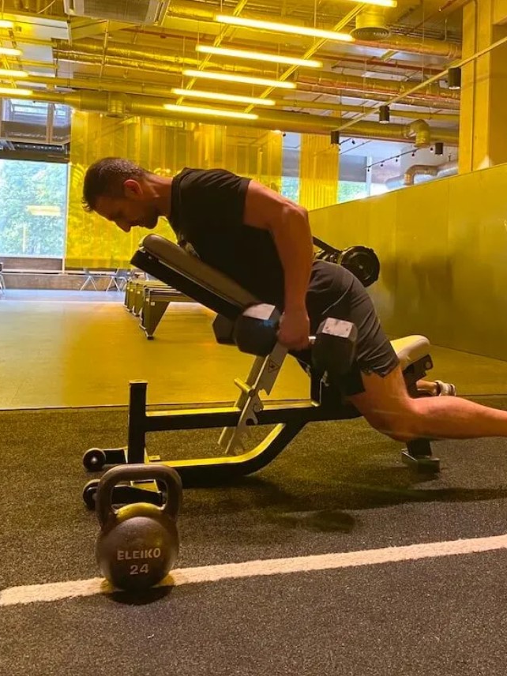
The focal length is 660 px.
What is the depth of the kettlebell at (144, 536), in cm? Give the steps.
Edge pixels: (138, 464), (138, 593)
Physical size ~ 26.0 cm
Size in the image = 593 - 464 = 129 px
Depth = focal length * physical size / size in the image = 660 * 26.0 / 129 = 133.0 cm
